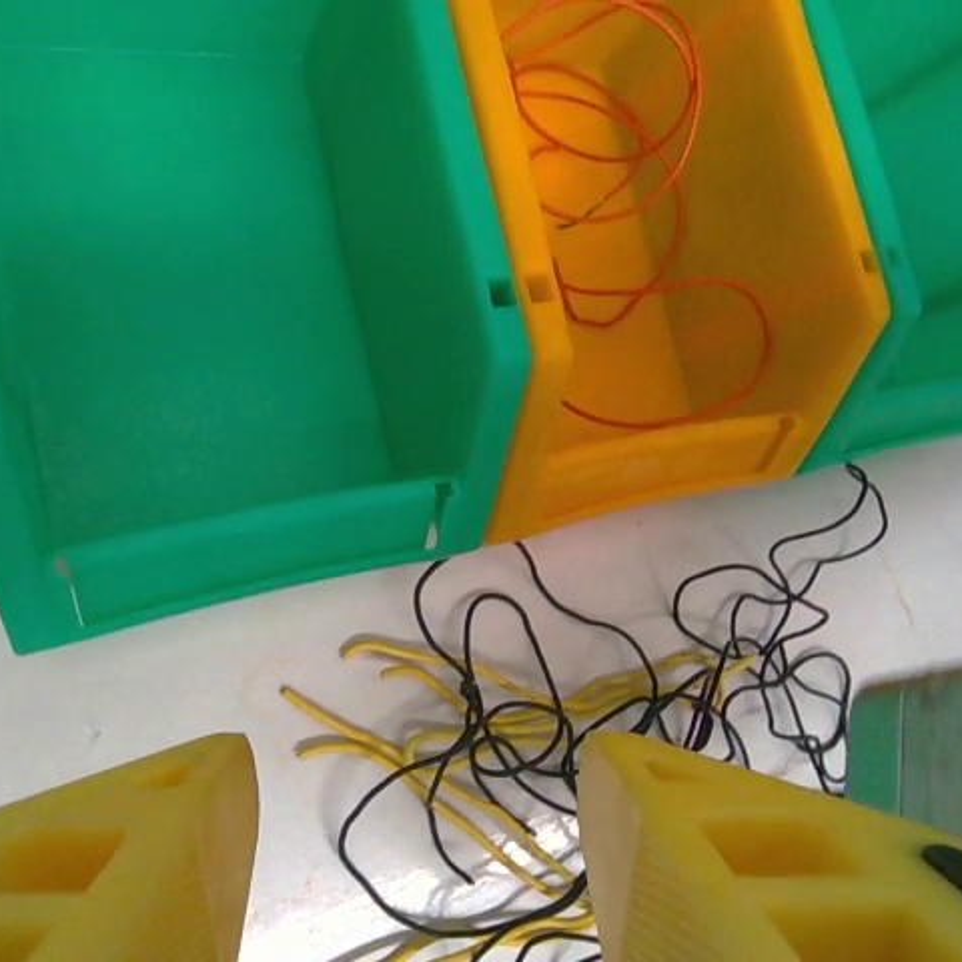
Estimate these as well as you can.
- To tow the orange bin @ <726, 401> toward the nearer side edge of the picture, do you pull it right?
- yes
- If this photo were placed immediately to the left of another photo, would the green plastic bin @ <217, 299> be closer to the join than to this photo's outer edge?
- no
